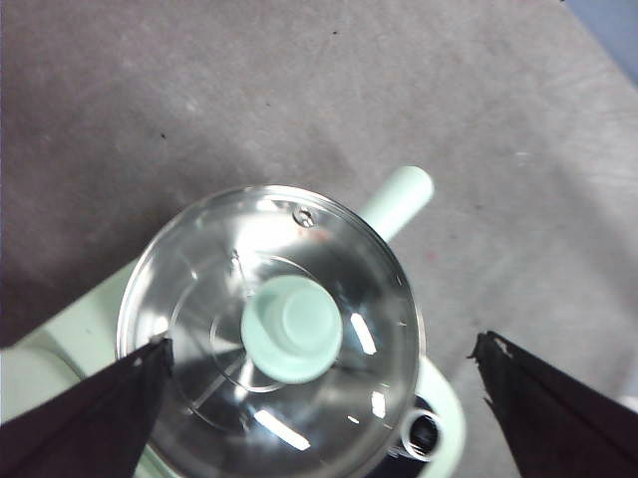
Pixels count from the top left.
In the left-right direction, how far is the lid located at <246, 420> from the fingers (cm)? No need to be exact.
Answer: left by 4cm
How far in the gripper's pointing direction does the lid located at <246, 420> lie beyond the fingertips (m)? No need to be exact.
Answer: 0.08m
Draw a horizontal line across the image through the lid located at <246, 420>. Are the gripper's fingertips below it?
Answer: no
